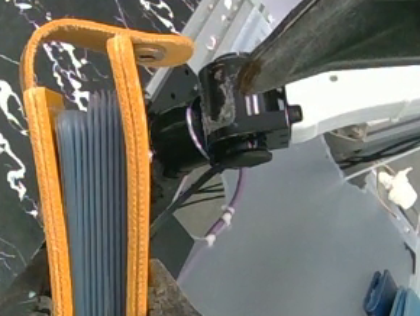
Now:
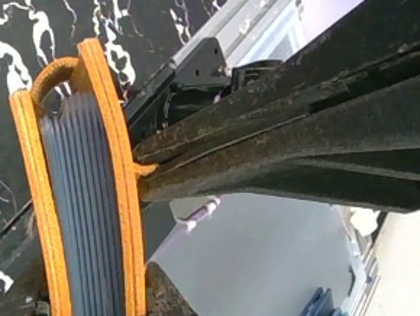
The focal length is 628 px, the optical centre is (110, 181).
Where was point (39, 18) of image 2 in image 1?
[1, 86]
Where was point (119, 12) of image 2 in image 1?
[78, 62]
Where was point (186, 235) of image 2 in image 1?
[207, 251]
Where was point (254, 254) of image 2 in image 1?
[290, 253]
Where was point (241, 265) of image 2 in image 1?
[278, 268]
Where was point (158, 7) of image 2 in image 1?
hidden
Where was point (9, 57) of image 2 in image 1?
out of view
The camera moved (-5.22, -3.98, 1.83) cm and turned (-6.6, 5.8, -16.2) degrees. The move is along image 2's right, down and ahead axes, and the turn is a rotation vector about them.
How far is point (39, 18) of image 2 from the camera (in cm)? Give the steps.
Same point in image 1: (1, 86)
Lens distortion: small
Without the rotation = (1, 86) rotated by (6.6, -5.8, 16.2) degrees = (-26, -29)
Shift in x = -26 - 39 = -65 px
Pixels from centre = -26 - 110 = -136 px
Depth = (focal length × move right - pixels from centre × move ahead) / shift = (628 × (-5.22) - (-136) × 1.83) / (-65) = (-3278.16 - (-248.88)) / (-65) = -3029.28 / (-65) = 46.6 cm
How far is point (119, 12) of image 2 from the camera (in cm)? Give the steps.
Same point in image 1: (78, 62)
Lens distortion: small
Without the rotation = (78, 62) rotated by (6.6, -5.8, 16.2) degrees = (59, -29)
Shift in x = 59 - 119 = -60 px
Pixels from centre = 59 - 110 = -51 px
Depth = (focal length × move right - pixels from centre × move ahead) / shift = (628 × (-5.22) - (-51) × 1.83) / (-60) = (-3278.16 - (-93.33)) / (-60) = -3184.83 / (-60) = 53.1 cm
